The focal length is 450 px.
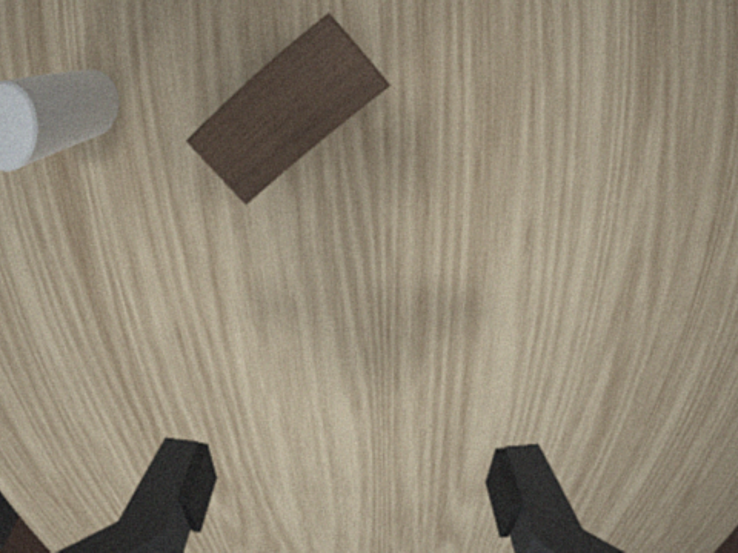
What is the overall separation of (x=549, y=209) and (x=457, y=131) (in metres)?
0.071

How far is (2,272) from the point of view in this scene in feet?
0.786

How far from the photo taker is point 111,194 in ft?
0.733

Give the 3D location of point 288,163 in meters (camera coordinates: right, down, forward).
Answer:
(-0.031, -0.044, 0.169)

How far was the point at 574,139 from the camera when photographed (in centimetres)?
22.3

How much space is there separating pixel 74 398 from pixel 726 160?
50.1cm

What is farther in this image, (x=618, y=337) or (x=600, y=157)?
(x=618, y=337)

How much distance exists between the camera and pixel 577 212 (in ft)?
0.797

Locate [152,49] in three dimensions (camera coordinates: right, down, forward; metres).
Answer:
(-0.109, -0.115, 0.191)

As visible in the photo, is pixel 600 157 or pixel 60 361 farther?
pixel 60 361

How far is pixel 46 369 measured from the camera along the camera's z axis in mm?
277

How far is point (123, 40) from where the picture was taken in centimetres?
18.7

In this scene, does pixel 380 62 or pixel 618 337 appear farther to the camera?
pixel 618 337

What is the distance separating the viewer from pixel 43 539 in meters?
0.401

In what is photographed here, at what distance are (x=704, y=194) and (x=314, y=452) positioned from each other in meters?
0.332

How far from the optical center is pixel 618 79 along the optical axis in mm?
208

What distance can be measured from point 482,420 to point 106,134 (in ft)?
1.005

